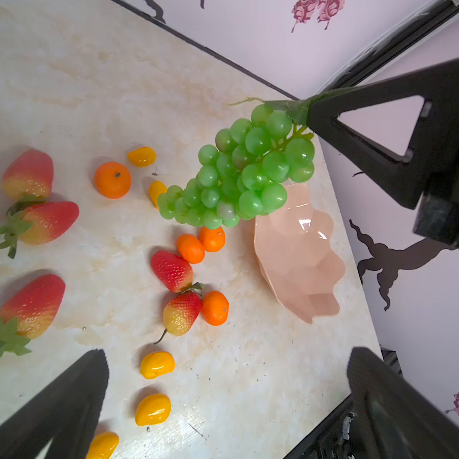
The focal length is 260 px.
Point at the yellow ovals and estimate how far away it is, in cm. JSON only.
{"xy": [157, 363], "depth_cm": 28.4}
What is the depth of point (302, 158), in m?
0.165
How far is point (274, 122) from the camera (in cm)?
17.6
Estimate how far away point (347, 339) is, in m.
0.574
